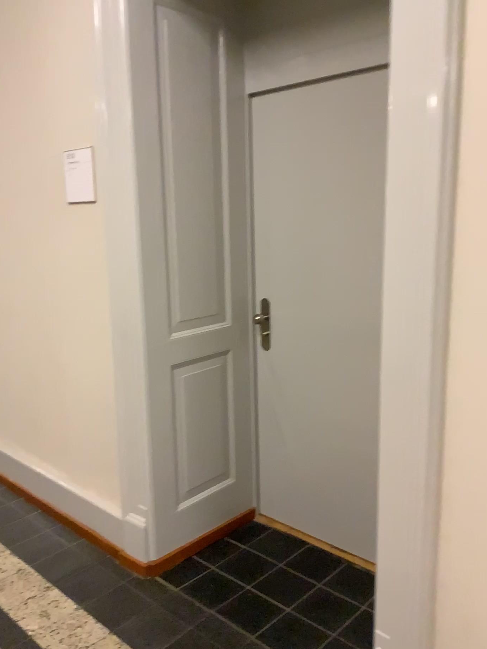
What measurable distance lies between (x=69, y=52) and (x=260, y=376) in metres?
1.62

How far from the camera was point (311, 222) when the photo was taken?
7.72ft

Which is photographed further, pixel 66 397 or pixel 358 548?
pixel 66 397

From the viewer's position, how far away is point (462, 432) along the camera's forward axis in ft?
4.47

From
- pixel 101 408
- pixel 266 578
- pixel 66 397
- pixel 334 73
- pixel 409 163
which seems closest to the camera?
pixel 409 163

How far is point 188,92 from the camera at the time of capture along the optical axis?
223 centimetres

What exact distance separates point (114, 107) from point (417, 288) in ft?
4.49

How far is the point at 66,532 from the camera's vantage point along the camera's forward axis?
2.66 metres

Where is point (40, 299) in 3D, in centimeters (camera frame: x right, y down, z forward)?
(-98, -12, 272)

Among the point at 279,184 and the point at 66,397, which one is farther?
the point at 66,397

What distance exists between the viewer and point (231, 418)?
262 cm

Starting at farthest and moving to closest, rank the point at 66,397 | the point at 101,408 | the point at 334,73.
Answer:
the point at 66,397 → the point at 101,408 → the point at 334,73

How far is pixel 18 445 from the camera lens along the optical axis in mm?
3146

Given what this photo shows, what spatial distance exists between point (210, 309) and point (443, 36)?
149cm

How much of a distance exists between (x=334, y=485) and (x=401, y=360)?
125 centimetres

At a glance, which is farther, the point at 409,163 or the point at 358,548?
the point at 358,548

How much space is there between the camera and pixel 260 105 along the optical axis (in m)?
2.42

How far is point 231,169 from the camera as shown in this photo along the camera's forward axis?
245 centimetres

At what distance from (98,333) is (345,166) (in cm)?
123

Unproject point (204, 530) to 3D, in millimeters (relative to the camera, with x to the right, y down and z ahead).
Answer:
(-177, 940, 2588)

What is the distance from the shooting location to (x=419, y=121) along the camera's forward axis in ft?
4.22

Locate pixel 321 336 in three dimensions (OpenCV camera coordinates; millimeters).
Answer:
(333, 50, 2405)

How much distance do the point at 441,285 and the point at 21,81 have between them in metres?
2.17
